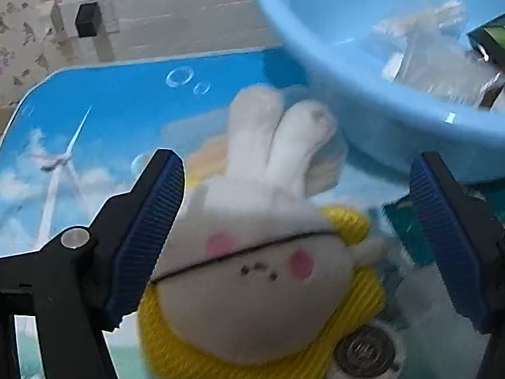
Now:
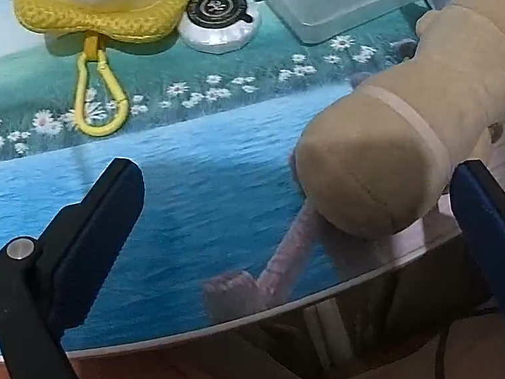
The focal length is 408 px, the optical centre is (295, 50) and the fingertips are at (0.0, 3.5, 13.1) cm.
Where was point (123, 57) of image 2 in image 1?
out of view
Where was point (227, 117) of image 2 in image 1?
out of view
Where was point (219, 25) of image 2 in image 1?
[366, 376]
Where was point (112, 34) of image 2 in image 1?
out of view
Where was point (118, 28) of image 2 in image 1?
out of view
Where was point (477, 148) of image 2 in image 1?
out of view
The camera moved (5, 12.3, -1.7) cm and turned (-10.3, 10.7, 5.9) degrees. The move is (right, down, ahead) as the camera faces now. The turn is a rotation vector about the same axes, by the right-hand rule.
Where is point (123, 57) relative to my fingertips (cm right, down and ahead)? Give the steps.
In image 1: out of view, so can't triangulate
Estimated depth ≈ 17.2 cm
Right of the camera ≈ -7.7 cm
Down from the camera ≈ 0.3 cm
Offset = (right, down, depth) − fingertips = (-7.7, 0.3, 17.2) − (0.0, 3.5, 13.1) = (-7.7, -3.2, 4.1) cm
Is that point where the fingertips would close? no
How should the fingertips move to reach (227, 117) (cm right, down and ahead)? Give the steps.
In image 1: out of view, so can't triangulate
Estimated depth ≈ 15.5 cm
Right of the camera = (x − centre x) × depth / focal length = (227 − 295) × 15.5 / 408 = -2.6 cm
Down from the camera = (y − centre y) × depth / focal length = (117 − 50) × 15.5 / 408 = 2.5 cm
Offset = (right, down, depth) − fingertips = (-2.6, 2.5, 15.5) − (0.0, 3.5, 13.1) = (-2.6, -1.0, 2.4) cm
Is that point where the fingertips would close? no
